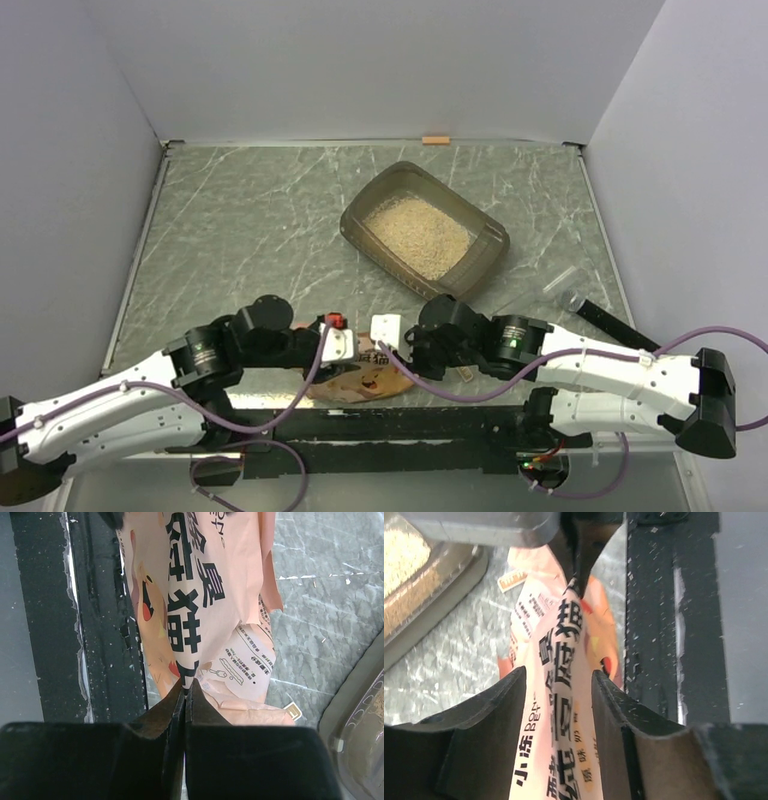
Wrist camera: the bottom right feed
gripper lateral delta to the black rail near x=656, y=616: 11.6 centimeters to the right.
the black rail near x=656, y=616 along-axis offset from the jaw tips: 16.0 centimeters.
